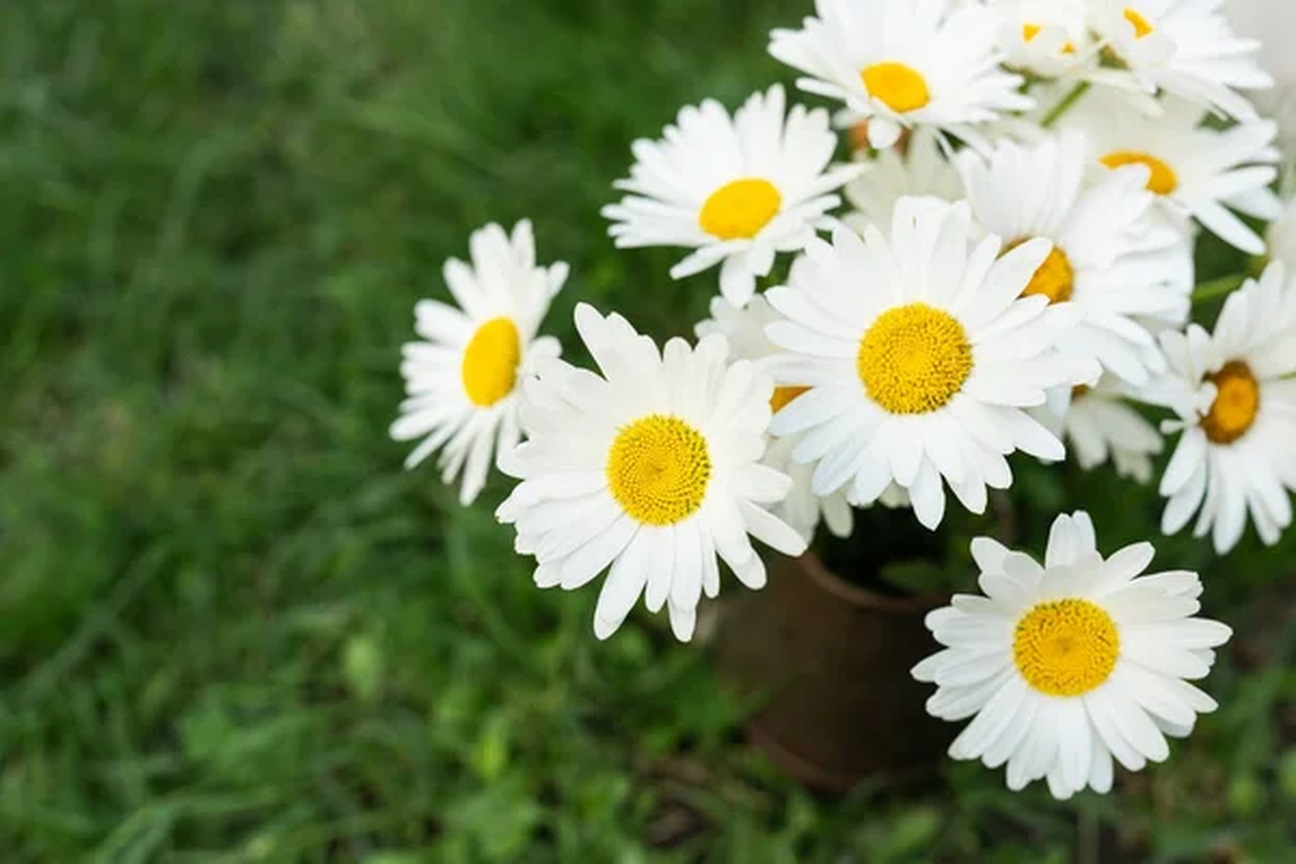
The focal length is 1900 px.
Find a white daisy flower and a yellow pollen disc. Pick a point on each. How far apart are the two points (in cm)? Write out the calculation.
White daisy flower: pixel (644, 474), depth ~ 43.8 cm
Yellow pollen disc: pixel (659, 469), depth ~ 43.7 cm
Gap across the image ~ 0.4 cm
Depth gap = 43.8 - 43.7 = 0.1 cm
Total distance = sqrt(gap across the image**2 + depth gap**2) = sqrt(0.4**2 + 0.1**2) = 0.4 cm
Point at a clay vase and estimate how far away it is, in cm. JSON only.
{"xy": [834, 677], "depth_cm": 60.3}
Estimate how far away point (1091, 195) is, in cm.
44.7
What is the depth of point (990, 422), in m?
0.421
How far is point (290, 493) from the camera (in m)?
0.783
